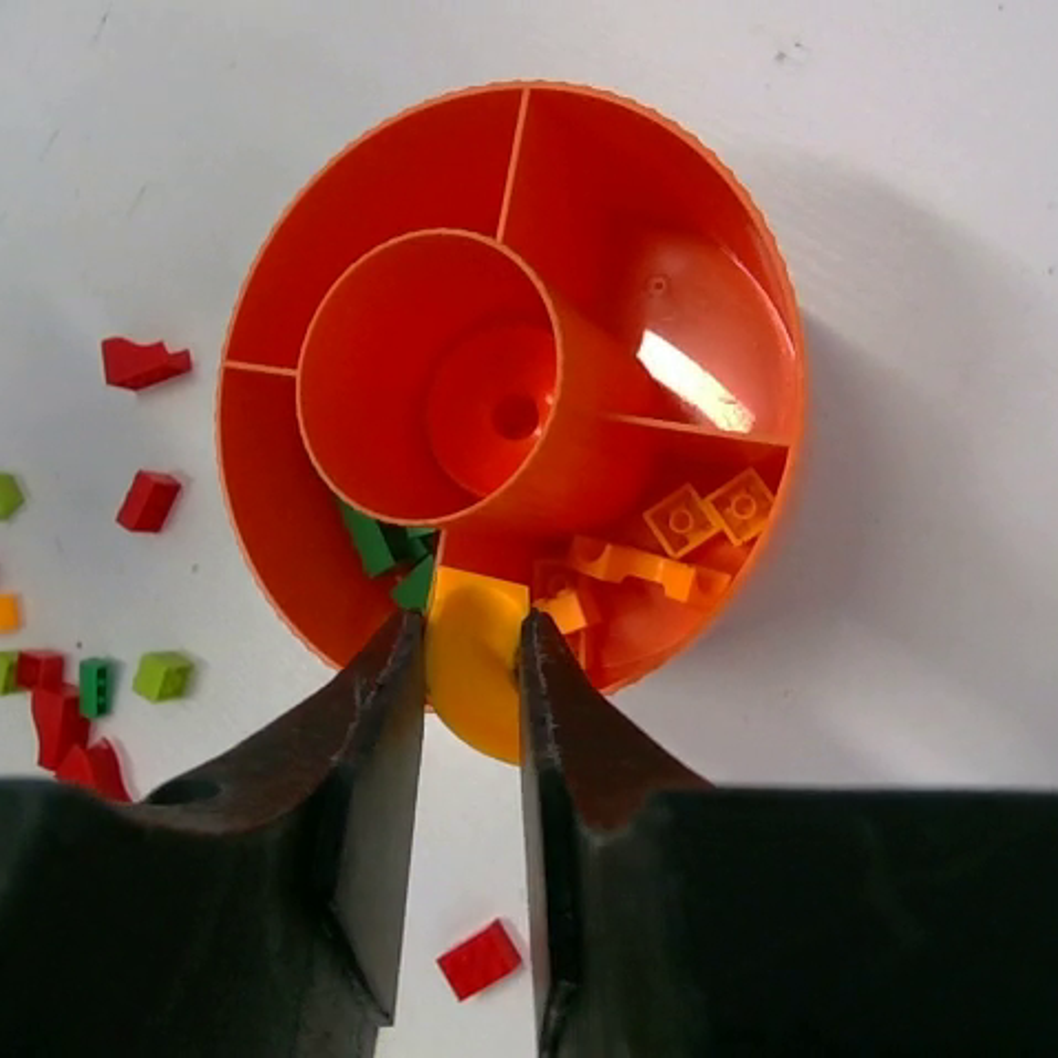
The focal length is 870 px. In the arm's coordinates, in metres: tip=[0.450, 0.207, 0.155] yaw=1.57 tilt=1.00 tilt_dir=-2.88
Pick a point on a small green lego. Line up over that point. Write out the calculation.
Small green lego: pixel (164, 672)
Where the gripper would land: (472, 630)
Offset right in the image ~ -0.190 m
Offset up in the image ~ -0.026 m
Image right, in the arm's axes = (cos(yaw), sin(yaw)) = (cos(1.57), sin(1.57)) = (0.001, 1.000)
Image up, in the arm's axes = (-sin(yaw), cos(yaw)) = (-1.000, 0.001)
Move = offset right * image right + offset up * image up = -0.190 * (0.001, 1.000) + (-0.026) * (-1.000, 0.001) = (0.026, -0.190) m
Target = tip + move = (0.450, 0.207) + (0.026, -0.190) = (0.476, 0.017) m
Length of the move = sqrt(0.026**2 + (-0.190)**2) = 0.192 m
Already lined up (within 0.02 m)? 0.192 >= 0.02, so no
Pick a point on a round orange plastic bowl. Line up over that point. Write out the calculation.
Round orange plastic bowl: pixel (517, 339)
Where the gripper would land: (472, 630)
Offset right in the image ~ -0.023 m (measured in the arm's xy plane; from this camera angle, the point appears right of the landing spot)
Offset up in the image ~ 0.075 m
Image right, in the arm's axes = (cos(yaw), sin(yaw)) = (cos(1.57), sin(1.57)) = (0.001, 1.000)
Image up, in the arm's axes = (-sin(yaw), cos(yaw)) = (-1.000, 0.001)
Move = offset right * image right + offset up * image up = -0.023 * (0.001, 1.000) + 0.075 * (-1.000, 0.001) = (-0.075, -0.023) m
Target = tip + move = (0.450, 0.207) + (-0.075, -0.023) = (0.375, 0.184) m
Length of the move = sqrt((-0.075)**2 + (-0.023)**2) = 0.078 m
Already lined up (within 0.02 m)? 0.078 >= 0.02, so no
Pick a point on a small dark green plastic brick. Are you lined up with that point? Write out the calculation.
Small dark green plastic brick: pixel (96, 670)
Where the gripper would land: (472, 630)
Offset right in the image ~ -0.230 m
Offset up in the image ~ -0.028 m
Image right, in the arm's axes = (cos(yaw), sin(yaw)) = (cos(1.57), sin(1.57)) = (0.001, 1.000)
Image up, in the arm's axes = (-sin(yaw), cos(yaw)) = (-1.000, 0.001)
Move = offset right * image right + offset up * image up = -0.230 * (0.001, 1.000) + (-0.028) * (-1.000, 0.001) = (0.028, -0.230) m
Target = tip + move = (0.450, 0.207) + (0.028, -0.230) = (0.478, -0.023) m
Length of the move = sqrt(0.028**2 + (-0.230)**2) = 0.232 m
Lined up (within 0.02 m)? 0.232 >= 0.02, so no
